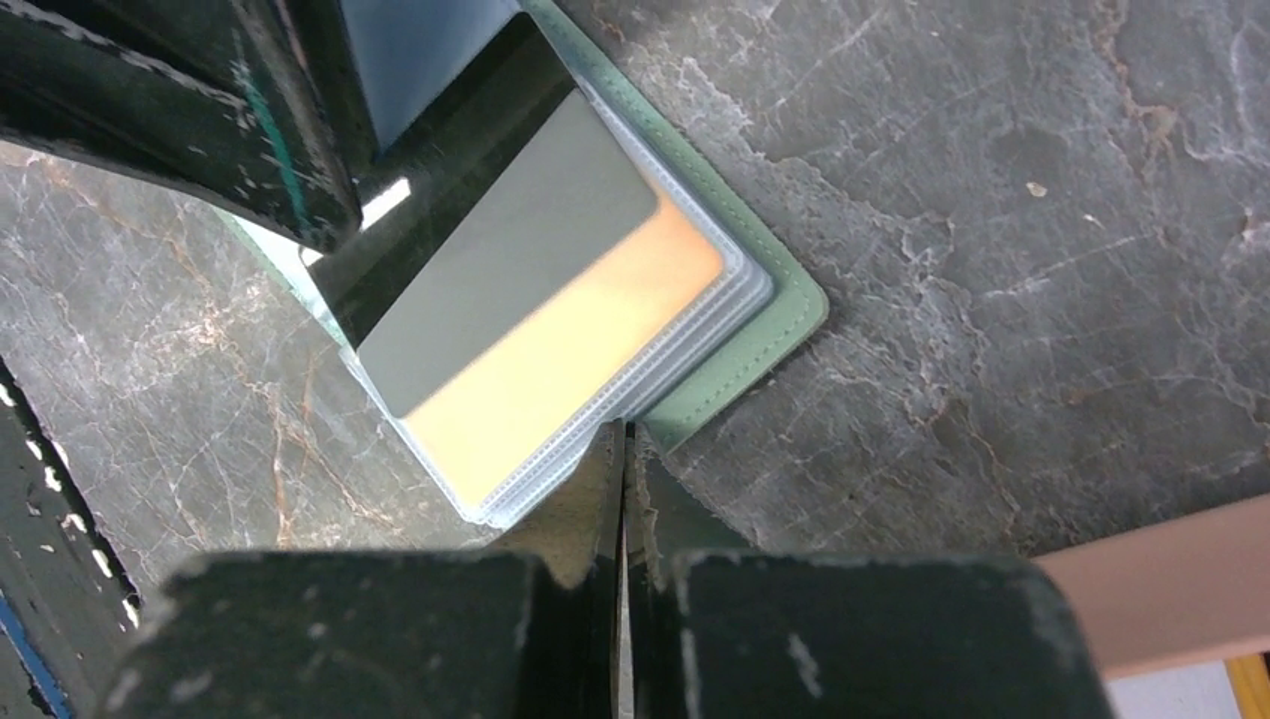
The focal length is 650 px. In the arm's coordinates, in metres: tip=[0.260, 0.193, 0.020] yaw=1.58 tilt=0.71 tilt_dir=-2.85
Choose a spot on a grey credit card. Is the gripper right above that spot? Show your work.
Grey credit card: at (571, 198)
Going straight down, the gripper lands at: (639, 416)
Error right in the picture ~ -0.011 m
Error up in the picture ~ 0.053 m
Picture right, in the arm's axes = (cos(yaw), sin(yaw)) = (cos(1.58), sin(1.58)) = (-0.009, 1.000)
Picture up, in the arm's axes = (-sin(yaw), cos(yaw)) = (-1.000, -0.009)
Move = error right * picture right + error up * picture up = -0.011 * (-0.009, 1.000) + 0.053 * (-1.000, -0.009) = (-0.053, -0.011) m
New position = tip + move = (0.260, 0.193) + (-0.053, -0.011) = (0.207, 0.182) m
Distance to move = sqrt((-0.053)**2 + (-0.011)**2) = 0.054 m
Lined up (within 0.02 m)? 0.054 >= 0.02, so no
